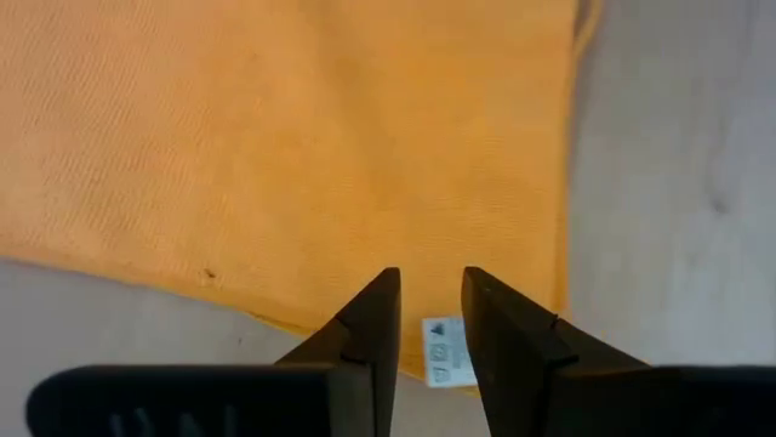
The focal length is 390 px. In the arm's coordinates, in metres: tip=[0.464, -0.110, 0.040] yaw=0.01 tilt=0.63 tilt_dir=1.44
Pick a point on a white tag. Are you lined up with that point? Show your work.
White tag: pixel (445, 353)
Spot straight below the gripper: (406, 302)
Gap right in the image ≈ 0.014 m
Gap up in the image ≈ -0.019 m
Image right, in the arm's axes = (cos(yaw), sin(yaw)) = (cos(0.01), sin(0.01)) = (1.000, 0.010)
Image up, in the arm's axes = (-sin(yaw), cos(yaw)) = (-0.010, 1.000)
Move = gap right × image right + gap up × image up = 0.014 × (1.000, 0.010) + (-0.019) × (-0.010, 1.000) = (0.014, -0.019) m
Goal = tip + move = (0.464, -0.110) + (0.014, -0.019) = (0.478, -0.129) m
Length of the move = √(0.014² + (-0.019)²) = 0.024 m
Lined up (within 0.02 m)? 0.024 ≥ 0.02, so no
